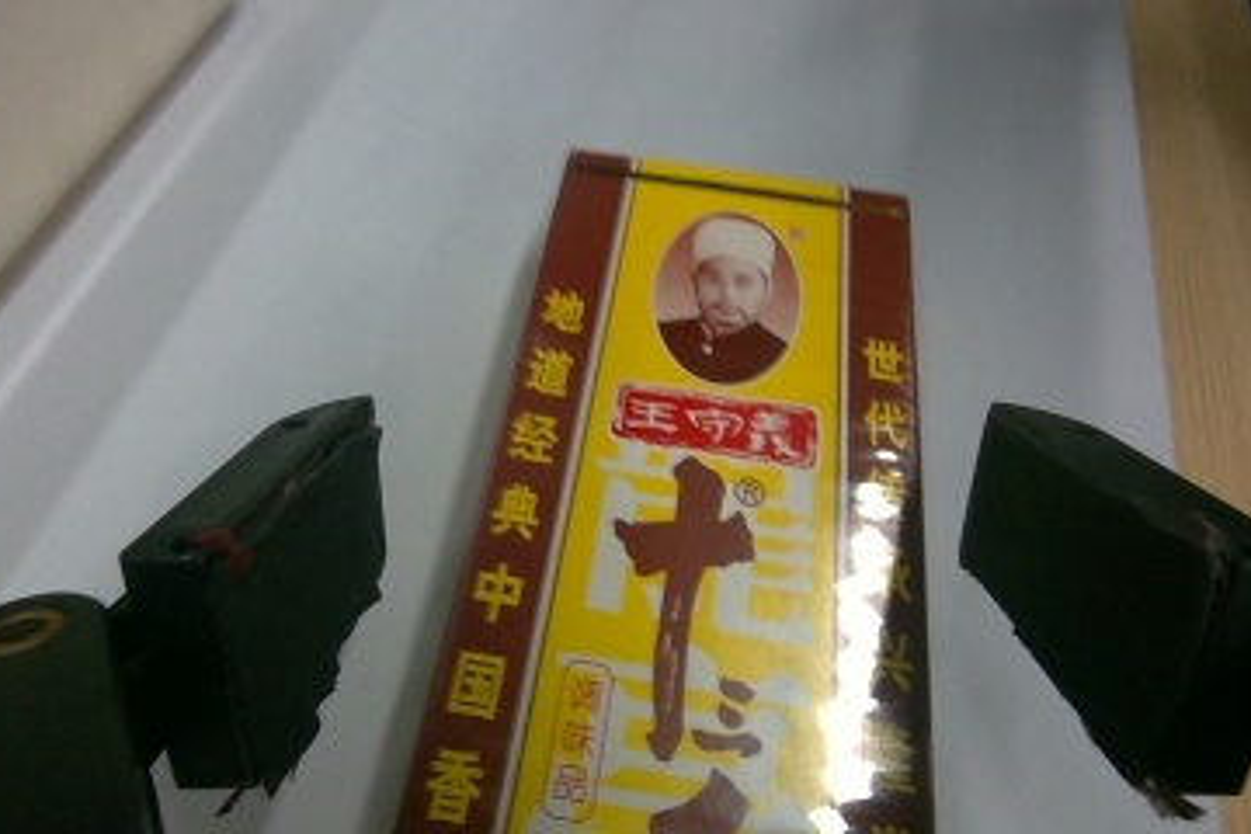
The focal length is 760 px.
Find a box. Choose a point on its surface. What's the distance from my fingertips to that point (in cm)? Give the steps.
Where the fingertips would meet: pixel (669, 467), depth ~ 11.4 cm
Box: pixel (679, 689), depth ~ 8.7 cm
Forward = object depth - fingertip depth = 8.7 - 11.4 = -2.7 cm
Right of the fingertips ~ -0.1 cm
Down from the fingertips ~ 2.4 cm
Straight-line distance = sqrt(forward**2 + right**2 + down**2) = sqrt((-2.7)**2 + (-0.1)**2 + 2.4**2) = 3.6 cm
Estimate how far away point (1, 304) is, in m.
0.138
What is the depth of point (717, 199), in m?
0.124
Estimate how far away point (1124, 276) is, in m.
0.153
